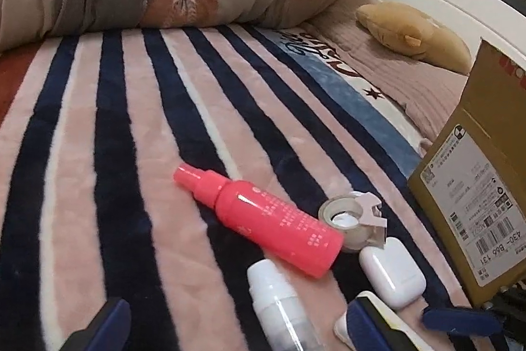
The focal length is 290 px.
Give a pixel on a tape dispenser, and its distance along the optical axis in centimetres. Return JSON. -> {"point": [355, 220], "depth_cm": 19.4}
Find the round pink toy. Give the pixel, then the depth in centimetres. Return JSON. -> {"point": null, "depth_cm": null}
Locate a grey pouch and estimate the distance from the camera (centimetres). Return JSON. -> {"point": null, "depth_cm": null}
Where in the image do you see a yellow plush toy, and how far from the camera (in centimetres)? Return JSON. -> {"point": [411, 31], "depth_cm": 36.6}
Point to the white earbud case, then give the depth in centimetres. Return JSON. -> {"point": [390, 275], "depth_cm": 17.6}
Where in the image do you see the striped blanket, and how far from the camera (in centimetres)? Return JSON. -> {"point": [96, 182], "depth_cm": 18.9}
